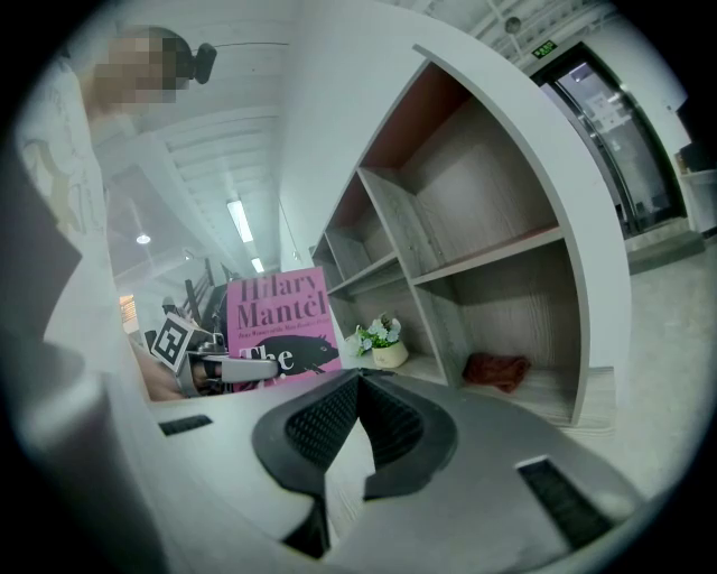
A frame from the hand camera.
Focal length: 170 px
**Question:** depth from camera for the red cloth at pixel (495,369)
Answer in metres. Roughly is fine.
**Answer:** 0.28

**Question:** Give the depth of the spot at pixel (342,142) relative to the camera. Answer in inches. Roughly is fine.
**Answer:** 22

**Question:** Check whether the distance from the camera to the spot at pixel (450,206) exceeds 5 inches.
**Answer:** Yes.

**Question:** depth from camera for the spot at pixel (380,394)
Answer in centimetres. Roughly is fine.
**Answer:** 8

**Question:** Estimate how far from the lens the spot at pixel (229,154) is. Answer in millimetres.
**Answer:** 1346

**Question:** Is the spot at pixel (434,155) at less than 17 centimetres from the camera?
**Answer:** No.

